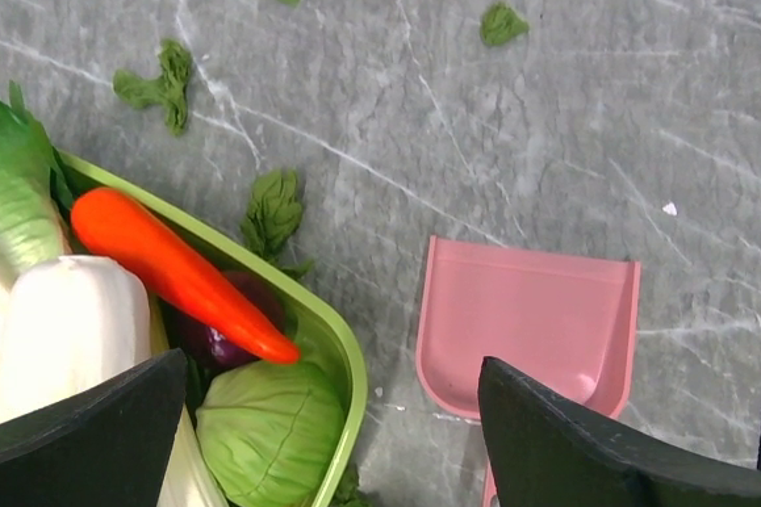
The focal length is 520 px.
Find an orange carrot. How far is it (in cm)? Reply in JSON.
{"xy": [115, 227], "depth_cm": 31.5}
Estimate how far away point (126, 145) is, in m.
0.436
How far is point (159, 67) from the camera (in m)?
0.440
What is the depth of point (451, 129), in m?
0.392
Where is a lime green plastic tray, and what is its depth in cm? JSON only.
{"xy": [325, 326], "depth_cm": 32.6}
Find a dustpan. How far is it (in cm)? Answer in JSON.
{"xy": [551, 313], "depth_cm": 36.6}
